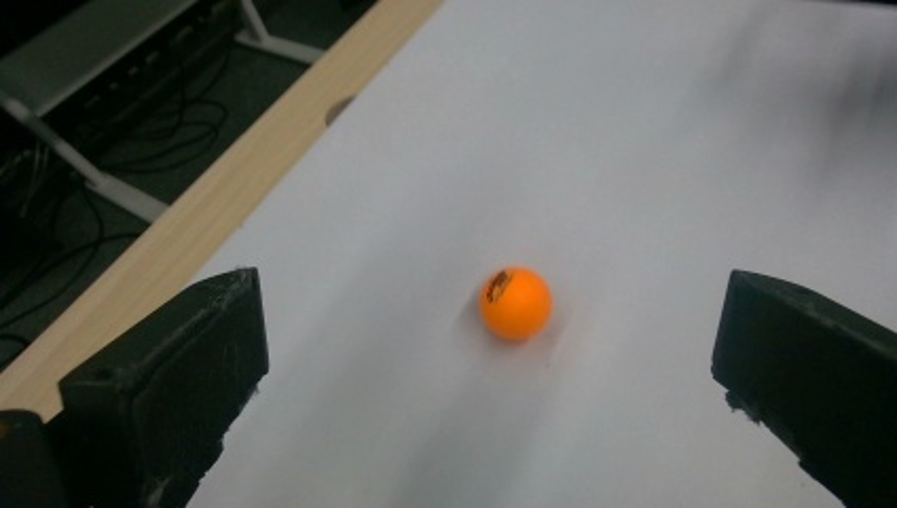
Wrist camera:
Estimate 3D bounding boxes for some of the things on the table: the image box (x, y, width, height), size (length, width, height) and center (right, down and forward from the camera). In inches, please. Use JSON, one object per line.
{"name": "orange ball", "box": [478, 267, 74, 76], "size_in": [1.5, 1.3, 1.7], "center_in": [1.5, 1.4, 10.3]}

